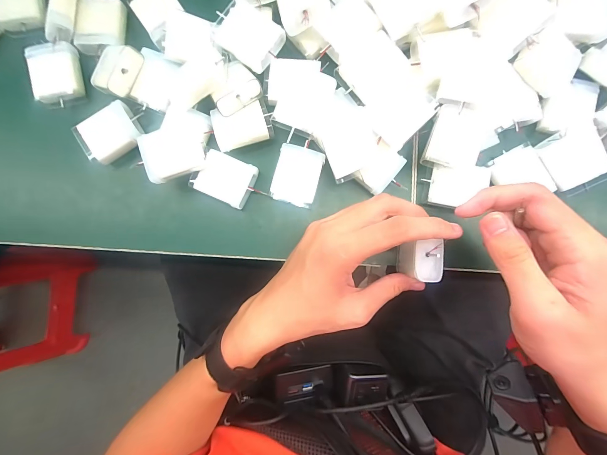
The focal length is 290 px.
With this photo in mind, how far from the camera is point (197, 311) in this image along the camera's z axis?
40.8cm

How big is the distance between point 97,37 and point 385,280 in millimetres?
345

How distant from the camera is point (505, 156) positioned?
26.7cm

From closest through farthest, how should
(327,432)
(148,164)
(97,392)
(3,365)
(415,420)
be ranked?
(148,164), (327,432), (415,420), (3,365), (97,392)

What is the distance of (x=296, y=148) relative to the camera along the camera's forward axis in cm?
26.5

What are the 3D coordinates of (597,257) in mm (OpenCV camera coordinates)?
(165, 17, 163)

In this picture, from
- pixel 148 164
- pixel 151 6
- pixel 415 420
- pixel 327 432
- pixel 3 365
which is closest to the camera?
pixel 148 164

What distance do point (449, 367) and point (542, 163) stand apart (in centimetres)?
27.3

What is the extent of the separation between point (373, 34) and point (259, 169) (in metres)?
0.151

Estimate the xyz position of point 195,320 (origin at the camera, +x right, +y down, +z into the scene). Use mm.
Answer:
(-152, 130, 409)

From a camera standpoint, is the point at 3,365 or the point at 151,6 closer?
the point at 151,6

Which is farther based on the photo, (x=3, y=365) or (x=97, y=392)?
(x=97, y=392)

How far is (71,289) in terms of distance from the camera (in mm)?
951

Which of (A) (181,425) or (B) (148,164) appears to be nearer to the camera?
(B) (148,164)

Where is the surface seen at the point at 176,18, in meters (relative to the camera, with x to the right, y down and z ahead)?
(-0.113, -0.185, 0.258)

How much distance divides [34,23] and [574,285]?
491 millimetres

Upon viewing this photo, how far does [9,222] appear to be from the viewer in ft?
0.914

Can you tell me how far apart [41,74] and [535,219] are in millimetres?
417

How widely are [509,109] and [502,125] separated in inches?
0.61

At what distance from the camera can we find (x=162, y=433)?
27.0cm

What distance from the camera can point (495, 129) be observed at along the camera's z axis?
26.3 cm

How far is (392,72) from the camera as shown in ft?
0.826

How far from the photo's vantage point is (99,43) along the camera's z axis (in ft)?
0.903
